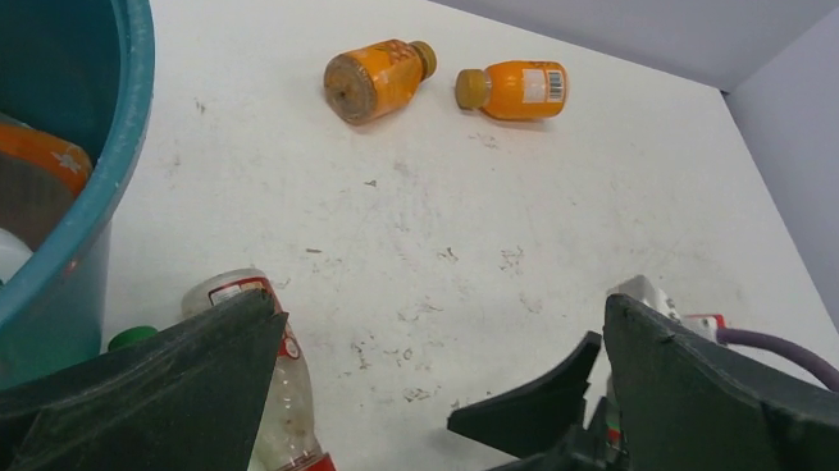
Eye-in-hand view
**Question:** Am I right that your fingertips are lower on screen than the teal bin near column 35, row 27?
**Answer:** Yes.

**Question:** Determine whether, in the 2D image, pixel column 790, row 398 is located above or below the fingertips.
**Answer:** Pixel column 790, row 398 appears below the fingertips in the 2D image.

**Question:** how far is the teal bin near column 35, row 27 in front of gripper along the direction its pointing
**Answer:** Still 0.104 meters.

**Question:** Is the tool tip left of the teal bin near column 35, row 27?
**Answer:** No.

